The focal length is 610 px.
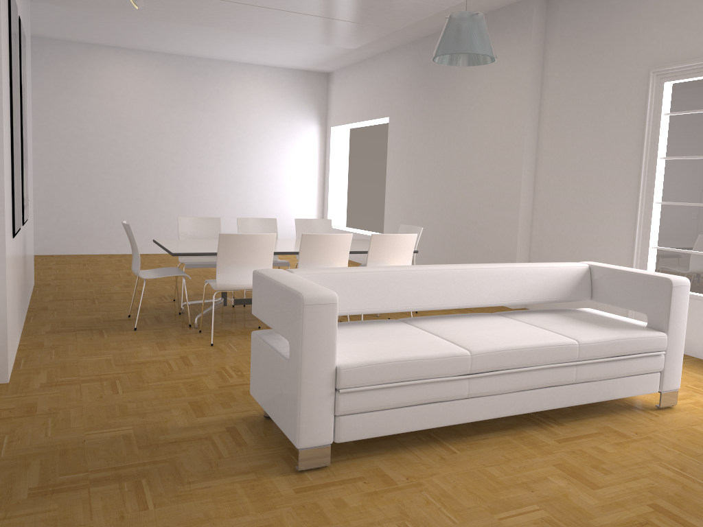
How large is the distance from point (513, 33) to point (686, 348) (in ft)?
12.8

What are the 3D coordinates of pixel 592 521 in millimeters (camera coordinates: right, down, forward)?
(997, 1121, 2515)

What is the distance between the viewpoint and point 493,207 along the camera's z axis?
7.34 m

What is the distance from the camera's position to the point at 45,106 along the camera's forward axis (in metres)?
9.85

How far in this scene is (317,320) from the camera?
2.76 meters

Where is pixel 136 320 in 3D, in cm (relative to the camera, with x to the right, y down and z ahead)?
(-203, 65, 575)

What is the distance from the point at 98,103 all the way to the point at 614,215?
326 inches

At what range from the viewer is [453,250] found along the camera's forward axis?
811 centimetres

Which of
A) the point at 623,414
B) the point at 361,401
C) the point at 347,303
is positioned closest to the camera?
the point at 361,401

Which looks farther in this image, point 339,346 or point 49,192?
point 49,192

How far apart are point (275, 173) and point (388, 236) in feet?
21.6

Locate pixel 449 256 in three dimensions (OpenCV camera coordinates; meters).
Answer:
(1.32, 0.07, 8.19)

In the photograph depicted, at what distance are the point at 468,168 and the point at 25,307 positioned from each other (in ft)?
17.2

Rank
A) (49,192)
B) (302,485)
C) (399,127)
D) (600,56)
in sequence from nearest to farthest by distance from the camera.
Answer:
(302,485) → (600,56) → (399,127) → (49,192)

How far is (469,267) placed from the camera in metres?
3.90

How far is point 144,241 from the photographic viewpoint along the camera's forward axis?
35.3 feet

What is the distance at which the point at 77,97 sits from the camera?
10.0 m

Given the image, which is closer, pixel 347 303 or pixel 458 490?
pixel 458 490

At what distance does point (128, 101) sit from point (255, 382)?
8392 mm

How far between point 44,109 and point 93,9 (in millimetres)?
3231

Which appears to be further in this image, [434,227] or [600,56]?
[434,227]

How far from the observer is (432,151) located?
336 inches

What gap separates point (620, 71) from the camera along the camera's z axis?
231 inches
